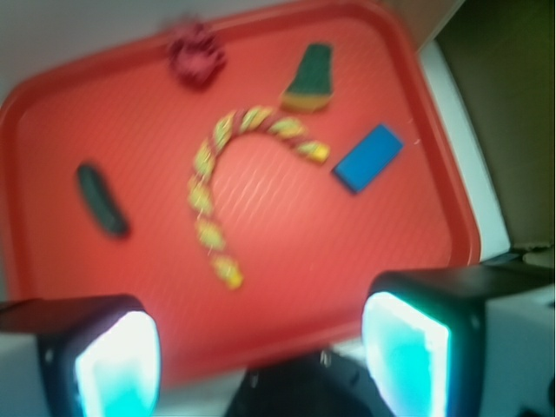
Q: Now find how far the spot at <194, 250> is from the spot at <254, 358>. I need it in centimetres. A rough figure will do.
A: Roughly 10 centimeters.
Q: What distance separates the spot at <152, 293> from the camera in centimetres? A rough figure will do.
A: Roughly 25 centimeters.
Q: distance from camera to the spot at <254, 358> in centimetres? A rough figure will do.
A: Roughly 23 centimeters.
